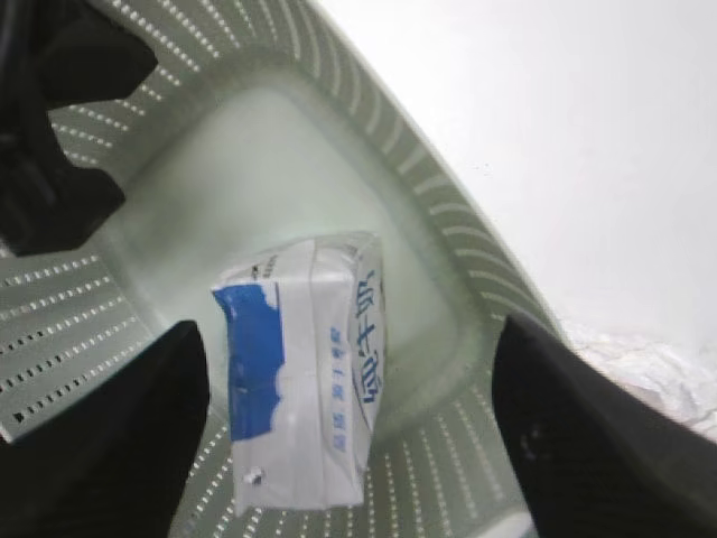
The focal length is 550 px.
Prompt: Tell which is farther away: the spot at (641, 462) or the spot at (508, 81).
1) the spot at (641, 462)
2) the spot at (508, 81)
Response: 2

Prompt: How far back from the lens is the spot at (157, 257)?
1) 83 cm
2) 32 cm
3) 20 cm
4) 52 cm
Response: 2

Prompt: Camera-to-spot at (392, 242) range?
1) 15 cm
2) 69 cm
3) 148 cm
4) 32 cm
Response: 4

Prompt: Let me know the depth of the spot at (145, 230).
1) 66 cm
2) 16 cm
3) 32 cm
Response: 3

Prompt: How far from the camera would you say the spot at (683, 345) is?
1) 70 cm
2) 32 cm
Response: 2

